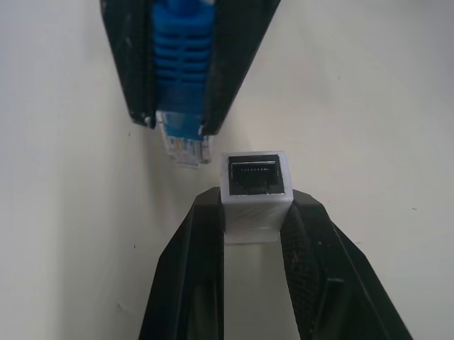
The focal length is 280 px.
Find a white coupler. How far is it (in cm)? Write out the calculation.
Position in the image: (255, 190)
Endpoints: (221, 198), (292, 196)
Span in pixels = √((292 - 221)² + (198 - 196)²) = 71 px
Physical span ≈ 2.0 cm
Depth = focal length × physical span / span in pixels = 280 × 2.0 / 71 = 7.9 cm
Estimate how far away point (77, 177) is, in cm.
11.6
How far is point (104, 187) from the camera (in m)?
0.115
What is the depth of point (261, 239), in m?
0.099
